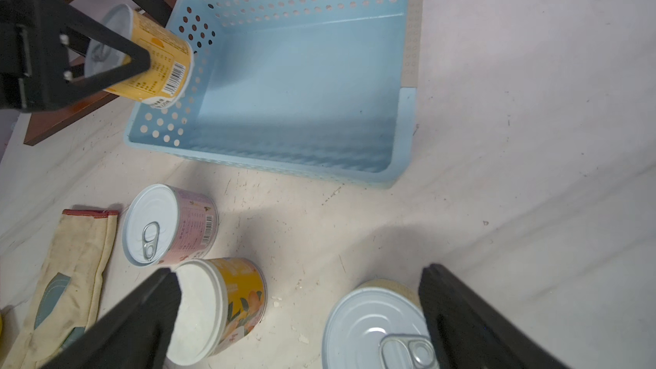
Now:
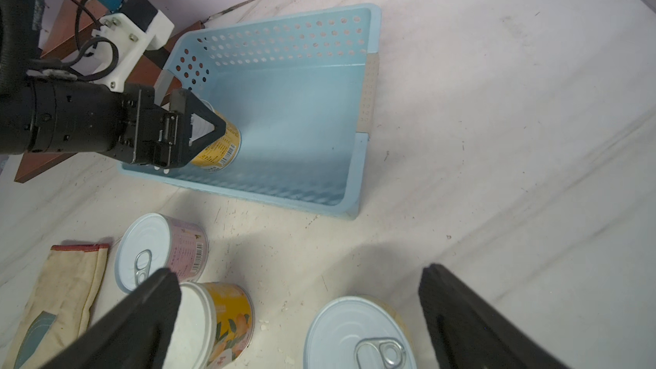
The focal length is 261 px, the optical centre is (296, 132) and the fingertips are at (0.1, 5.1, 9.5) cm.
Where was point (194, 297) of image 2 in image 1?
[203, 275]
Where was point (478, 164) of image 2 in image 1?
[527, 142]
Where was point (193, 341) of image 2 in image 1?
[204, 322]
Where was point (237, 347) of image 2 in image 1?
[249, 324]
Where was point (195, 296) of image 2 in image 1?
[204, 274]
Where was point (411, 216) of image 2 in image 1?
[443, 197]
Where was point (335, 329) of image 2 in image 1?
[358, 320]
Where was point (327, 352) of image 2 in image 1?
[348, 345]
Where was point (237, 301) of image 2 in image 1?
[249, 278]
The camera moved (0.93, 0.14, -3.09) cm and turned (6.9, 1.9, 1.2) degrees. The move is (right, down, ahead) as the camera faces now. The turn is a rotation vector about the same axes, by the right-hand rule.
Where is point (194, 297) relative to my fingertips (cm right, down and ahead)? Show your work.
Same point in image 1: (203, 275)
Lens distortion: small
Corrected for the turn = (203, 275) rotated by (-6.9, -1.9, -1.2) degrees = (189, 324)
Disparity in y = 324 - 297 = 27 px
Pixels from centre = 324 - 132 = 192 px
Depth = (focal length × move down - pixels from centre × move ahead) / disparity = (261 × 0.14 - 192 × (-3.09)) / 27 = (36.54 - (-593.28)) / 27 = 629.82 / 27 = 23.3 cm
Right of the camera ≈ -9.1 cm
Down from the camera ≈ 13.8 cm
Offset = (right, down, depth) - fingertips = (-9.1, 13.8, 23.3) - (0.1, 5.1, 9.5) = (-9.2, 8.7, 13.8) cm
Between the fingers? no
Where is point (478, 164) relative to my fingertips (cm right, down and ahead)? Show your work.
Same point in image 1: (527, 142)
Lens distortion: small
Corrected for the turn = (527, 142) rotated by (-6.9, -1.9, -1.2) degrees = (515, 168)
Disparity in x = 515 - 478 = 37 px
Pixels from centre = 515 - 296 = 219 px
Depth = (focal length × move right - pixels from centre × move ahead) / disparity = (261 × 0.93 - 219 × (-3.09)) / 37 = (242.73 - (-676.71)) / 37 = 919.44 / 37 = 24.8 cm
Right of the camera ≈ 17.3 cm
Down from the camera ≈ 2.9 cm
Offset = (right, down, depth) - fingertips = (17.3, 2.9, 24.8) - (0.1, 5.1, 9.5) = (17.2, -2.2, 15.3) cm
Between the fingers? no
